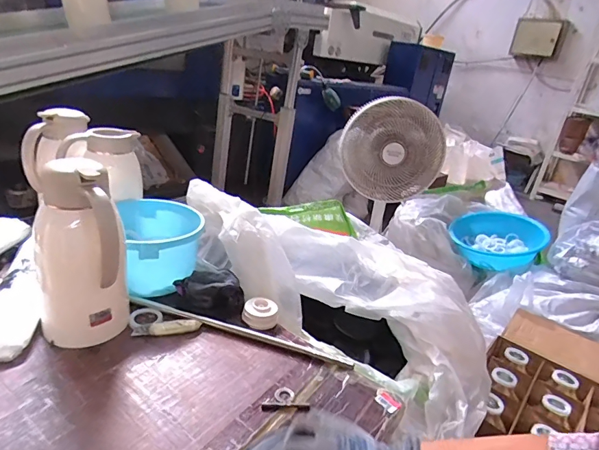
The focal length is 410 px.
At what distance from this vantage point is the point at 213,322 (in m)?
0.73

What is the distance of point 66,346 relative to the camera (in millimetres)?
644

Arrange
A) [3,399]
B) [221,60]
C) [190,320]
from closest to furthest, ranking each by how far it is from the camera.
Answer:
1. [3,399]
2. [190,320]
3. [221,60]

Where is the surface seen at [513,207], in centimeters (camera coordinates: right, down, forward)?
(114.7, -9.4, 218.7)

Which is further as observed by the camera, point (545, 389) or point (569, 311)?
point (569, 311)

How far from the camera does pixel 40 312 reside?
655mm

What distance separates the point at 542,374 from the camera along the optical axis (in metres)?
1.05

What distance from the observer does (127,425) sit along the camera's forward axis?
52.9 cm

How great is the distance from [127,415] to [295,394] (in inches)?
9.37

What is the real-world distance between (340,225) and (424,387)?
57.7cm

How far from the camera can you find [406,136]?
1484mm

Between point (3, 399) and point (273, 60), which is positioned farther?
point (273, 60)

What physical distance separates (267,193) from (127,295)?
1757 mm

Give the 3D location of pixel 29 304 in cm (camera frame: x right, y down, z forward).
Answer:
(-44.0, 12.9, 66.5)

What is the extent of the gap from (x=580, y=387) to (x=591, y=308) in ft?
1.63

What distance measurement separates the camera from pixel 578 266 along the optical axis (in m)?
1.56

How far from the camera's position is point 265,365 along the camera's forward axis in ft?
2.19

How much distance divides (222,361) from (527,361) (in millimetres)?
857

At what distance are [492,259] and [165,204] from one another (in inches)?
53.16

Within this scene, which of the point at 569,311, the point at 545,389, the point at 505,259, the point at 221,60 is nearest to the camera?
the point at 545,389

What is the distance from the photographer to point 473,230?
77.65 inches

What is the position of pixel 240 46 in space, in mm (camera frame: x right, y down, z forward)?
(-342, -1029, 2354)

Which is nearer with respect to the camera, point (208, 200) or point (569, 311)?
point (208, 200)
